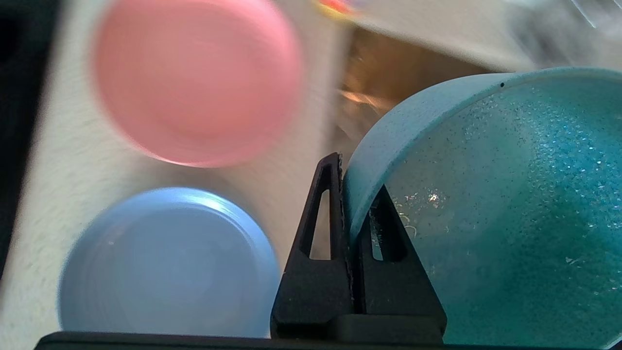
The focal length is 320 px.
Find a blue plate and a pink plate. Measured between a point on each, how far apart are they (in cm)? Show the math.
Blue plate: at (165, 262), depth: about 32.9 cm
Pink plate: at (194, 82), depth: about 35.0 cm
Offset across the image: about 19.6 cm
Depth offset = 35.0 - 32.9 = 2.1 cm
Total distance = sqrt(offset across the image^2 + depth offset^2) = sqrt(19.6^2 + 2.1^2) = 19.7 cm
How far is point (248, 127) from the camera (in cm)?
35.7
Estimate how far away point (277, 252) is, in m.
0.353
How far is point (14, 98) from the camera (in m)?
0.311
